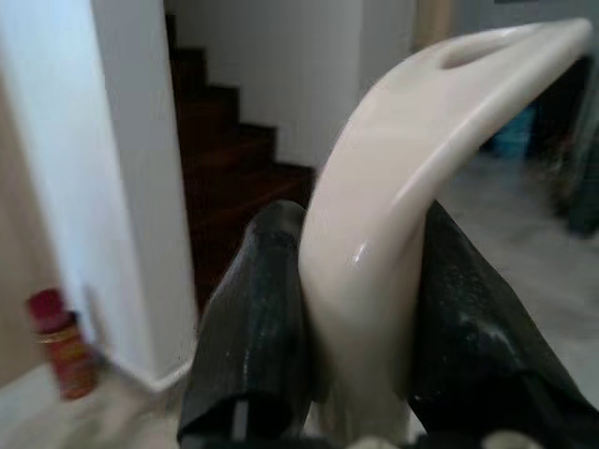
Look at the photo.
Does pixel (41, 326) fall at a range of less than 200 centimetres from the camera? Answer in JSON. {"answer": true}
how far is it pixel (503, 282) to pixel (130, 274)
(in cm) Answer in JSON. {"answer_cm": 89.1}
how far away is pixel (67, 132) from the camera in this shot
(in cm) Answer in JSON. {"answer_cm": 80.3}
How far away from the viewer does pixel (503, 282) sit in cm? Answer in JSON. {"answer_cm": 6.2}
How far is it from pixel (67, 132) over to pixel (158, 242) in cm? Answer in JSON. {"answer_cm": 30.0}
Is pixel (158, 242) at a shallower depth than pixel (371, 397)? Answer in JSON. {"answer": false}
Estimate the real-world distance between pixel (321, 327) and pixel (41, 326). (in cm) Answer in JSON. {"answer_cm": 108.3}
